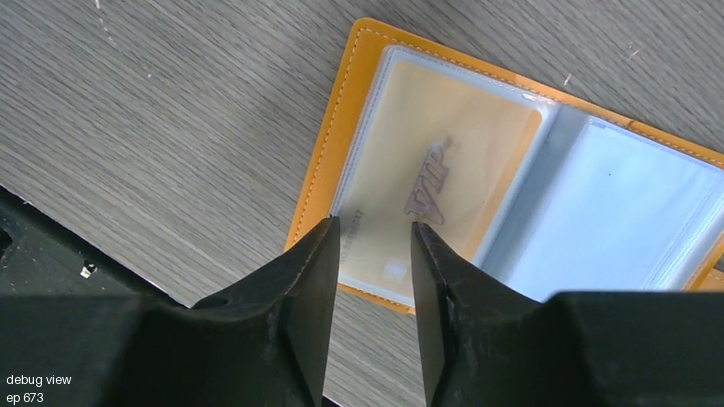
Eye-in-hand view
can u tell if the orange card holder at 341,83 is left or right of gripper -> left
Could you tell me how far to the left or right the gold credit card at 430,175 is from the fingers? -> 0.8 inches to the right
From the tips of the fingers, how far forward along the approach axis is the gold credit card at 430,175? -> 0.5 inches
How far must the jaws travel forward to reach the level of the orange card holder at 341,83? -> 1.5 inches
